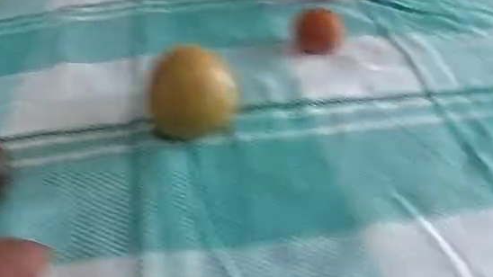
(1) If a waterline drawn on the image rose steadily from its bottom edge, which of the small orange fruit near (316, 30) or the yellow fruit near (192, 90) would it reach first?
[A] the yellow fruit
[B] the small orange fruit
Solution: A
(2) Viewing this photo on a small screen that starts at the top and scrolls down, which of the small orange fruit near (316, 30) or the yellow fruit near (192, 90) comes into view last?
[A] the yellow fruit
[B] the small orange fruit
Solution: A
